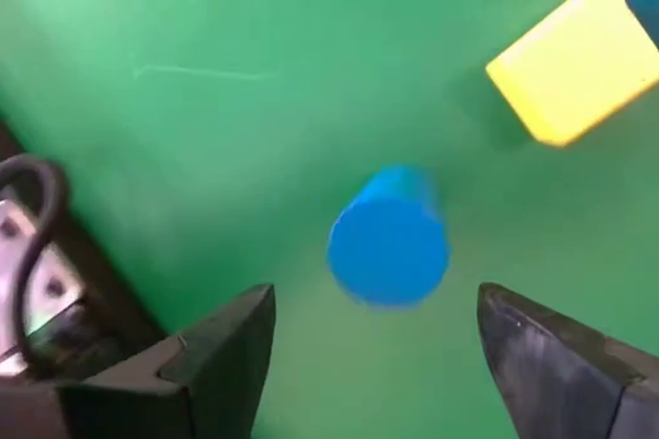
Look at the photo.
In the camera's image, would moving the blue cylinder located at (389, 251) straight to the left head it toward the yellow block located at (584, 62)?
no
Should a hand pushing the yellow block located at (584, 62) toward the gripper rest on its right side, camera's view?
yes
